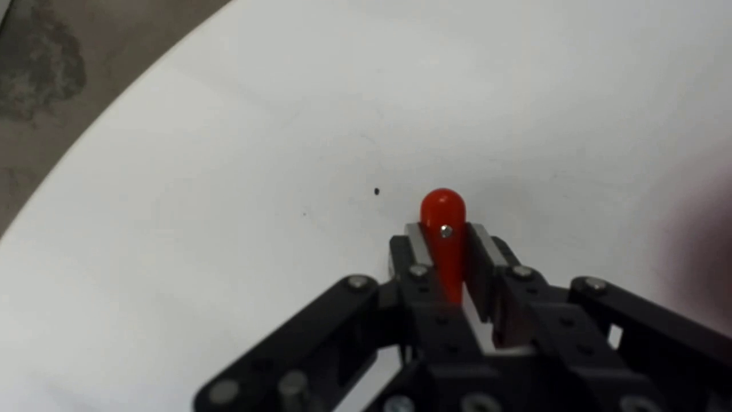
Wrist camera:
Distance (the red handle seen at x=446, y=245, pixel x=597, y=372) - 8 cm
Distance (pixel x=665, y=79, pixel x=62, y=122) - 128 cm
Distance (pixel x=358, y=137, pixel x=149, y=224) - 11 cm
Distance (pixel x=176, y=21, pixel x=26, y=62) - 43 cm
depth of the red handle seen at x=446, y=245 - 16 cm
range to pixel x=358, y=137 - 20 cm
depth to pixel x=176, y=21 - 104 cm
pixel x=597, y=372 camera range - 8 cm
